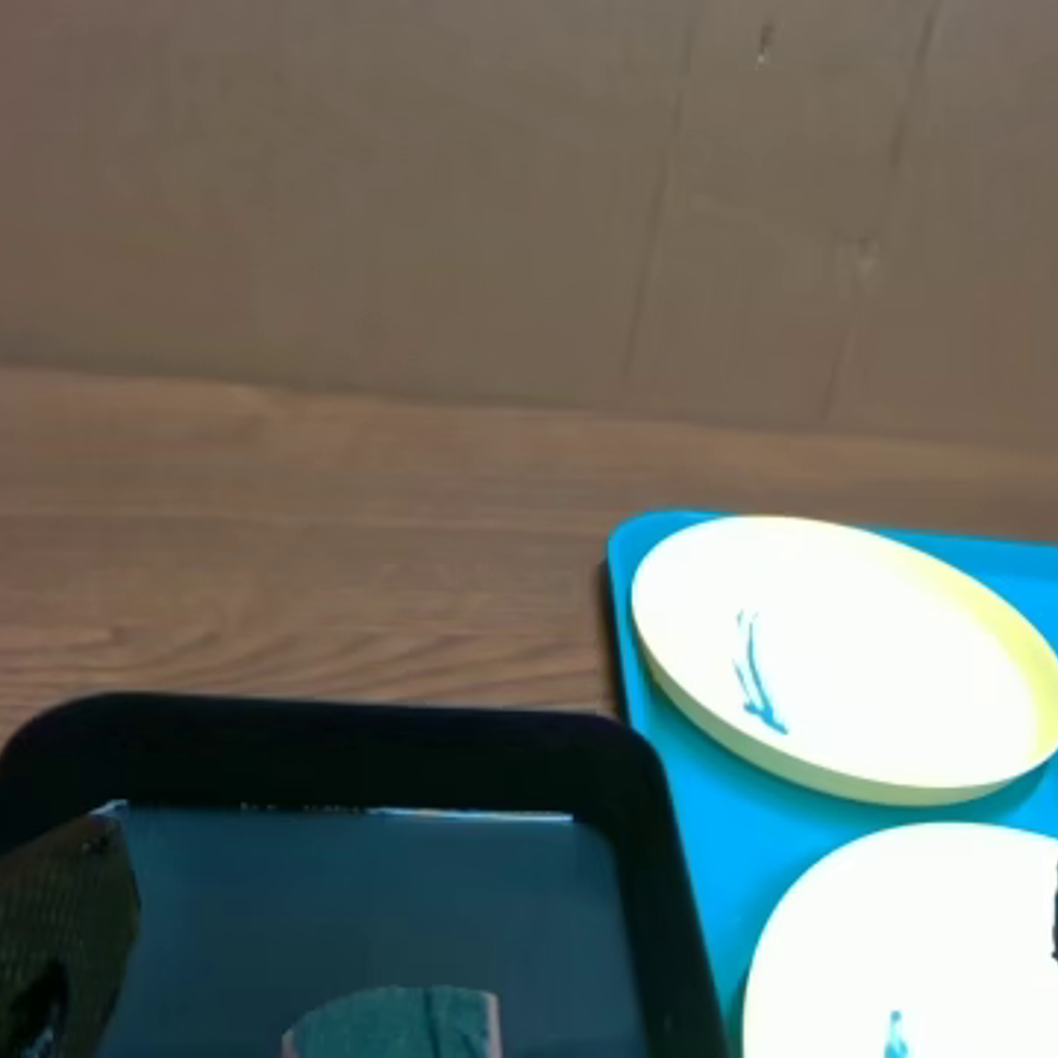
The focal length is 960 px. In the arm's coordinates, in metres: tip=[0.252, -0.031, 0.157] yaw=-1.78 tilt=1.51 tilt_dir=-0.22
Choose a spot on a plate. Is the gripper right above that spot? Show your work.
Plate: at (853, 665)
Spot straight below the gripper: below the image
Error right in the image ≈ 0.141 m
Error up in the image ≈ 0.269 m
Image right, in the arm's axes = (cos(yaw), sin(yaw)) = (cos(-1.78), sin(-1.78)) = (-0.208, -0.978)
Image up, in the arm's axes = (-sin(yaw), cos(yaw)) = (0.978, -0.208)
Move = error right × image right + error up × image up = 0.141 × (-0.208, -0.978) + 0.269 × (0.978, -0.208) = (0.234, -0.194) m
New position = tip + move = (0.252, -0.031) + (0.234, -0.194) = (0.486, -0.225) m
Distance to move = √(0.234² + (-0.194)²) = 0.304 m
Lined up (within 0.02 m)? 0.304 ≥ 0.02, so no
